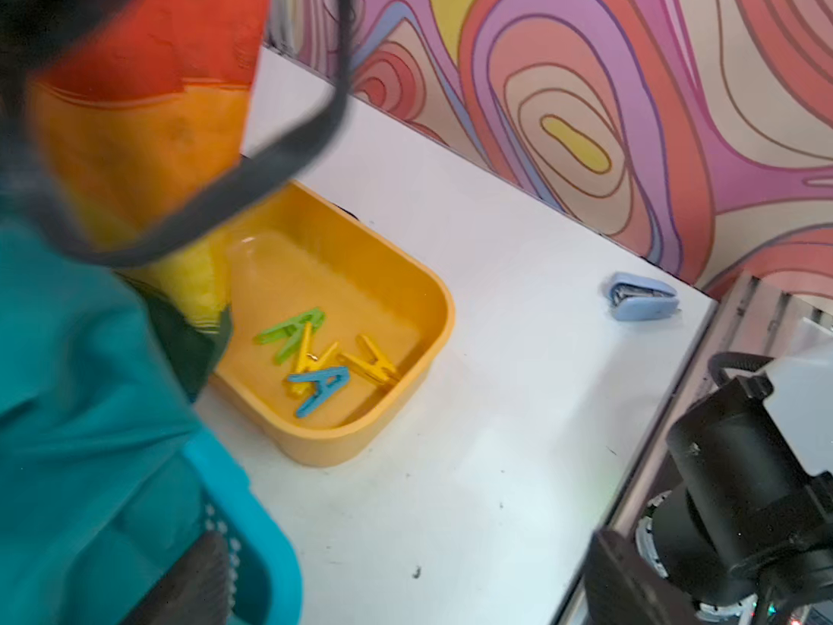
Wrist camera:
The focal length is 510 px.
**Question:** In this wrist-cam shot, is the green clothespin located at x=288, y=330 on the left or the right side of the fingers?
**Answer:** left

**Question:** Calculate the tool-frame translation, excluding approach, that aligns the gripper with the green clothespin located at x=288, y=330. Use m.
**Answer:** left 0.098 m, down 0.144 m

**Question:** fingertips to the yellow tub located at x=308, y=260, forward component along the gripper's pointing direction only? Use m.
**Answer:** 0.375 m

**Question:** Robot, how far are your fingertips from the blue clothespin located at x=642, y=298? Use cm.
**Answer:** 42.4 cm

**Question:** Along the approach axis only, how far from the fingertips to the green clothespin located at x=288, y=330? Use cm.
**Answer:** 29.9 cm

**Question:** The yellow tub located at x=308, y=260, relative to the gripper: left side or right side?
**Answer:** left

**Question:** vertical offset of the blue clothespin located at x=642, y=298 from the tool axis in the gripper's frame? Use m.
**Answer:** down 0.138 m

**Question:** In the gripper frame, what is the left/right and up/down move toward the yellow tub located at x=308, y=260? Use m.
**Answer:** left 0.092 m, down 0.119 m

